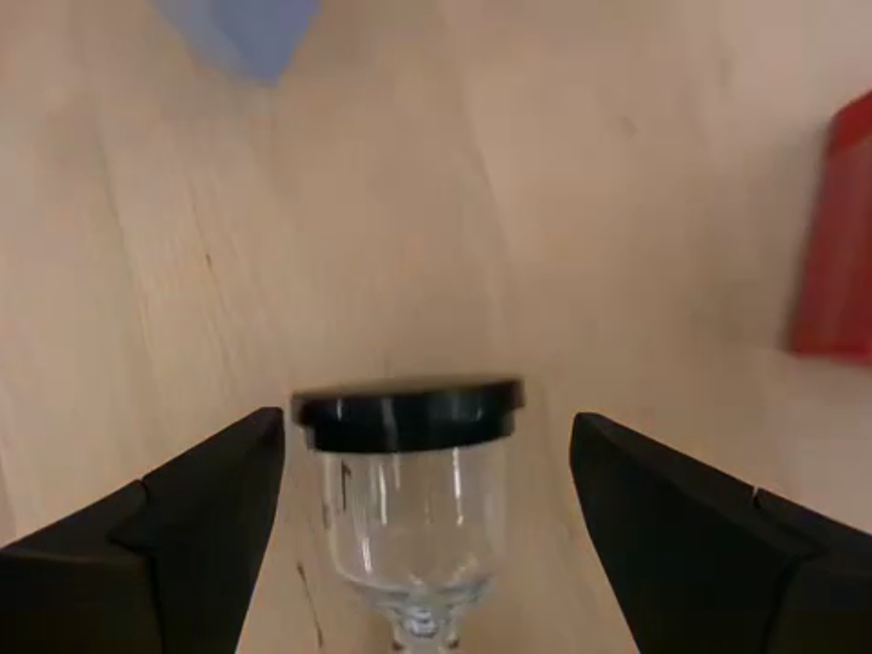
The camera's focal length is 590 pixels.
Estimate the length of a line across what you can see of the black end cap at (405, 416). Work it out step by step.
True size ≈ 4.0 cm
Edges: (295, 421), (515, 413)
Size in the image = √((515 - 295)² + (421 - 413)²) = 220 px
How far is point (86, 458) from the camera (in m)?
0.15
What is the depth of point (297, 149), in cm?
14.7
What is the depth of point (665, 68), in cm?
13.6
